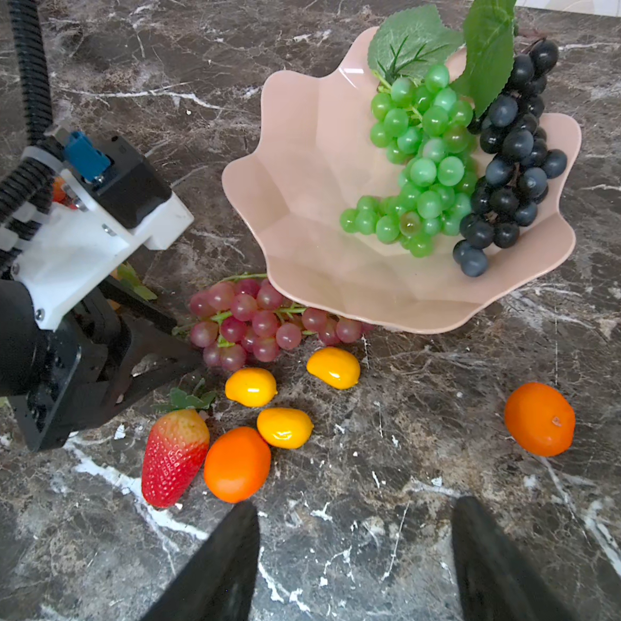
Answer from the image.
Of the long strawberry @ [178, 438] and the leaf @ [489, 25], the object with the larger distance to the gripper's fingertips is the leaf.
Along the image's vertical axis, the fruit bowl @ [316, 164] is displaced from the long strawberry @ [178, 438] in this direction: up.
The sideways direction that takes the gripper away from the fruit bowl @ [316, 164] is right.
